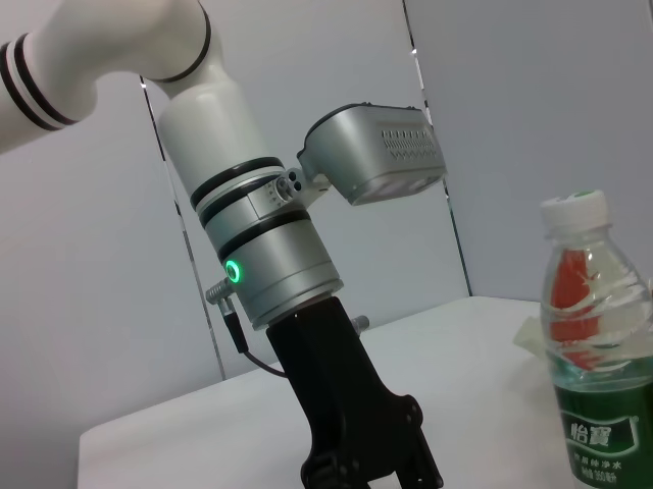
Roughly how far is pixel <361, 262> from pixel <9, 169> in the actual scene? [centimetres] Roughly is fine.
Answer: 49 cm
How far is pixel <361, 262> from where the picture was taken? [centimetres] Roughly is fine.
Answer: 94 cm
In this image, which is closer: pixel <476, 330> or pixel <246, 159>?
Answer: pixel <246, 159>
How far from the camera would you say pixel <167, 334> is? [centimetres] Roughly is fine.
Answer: 85 cm
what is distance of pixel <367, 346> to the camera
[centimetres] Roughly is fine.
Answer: 84 cm
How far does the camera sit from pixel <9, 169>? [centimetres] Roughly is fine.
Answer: 79 cm
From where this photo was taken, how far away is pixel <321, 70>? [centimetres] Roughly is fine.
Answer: 91 cm
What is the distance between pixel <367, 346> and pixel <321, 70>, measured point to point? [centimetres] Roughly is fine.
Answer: 41 cm
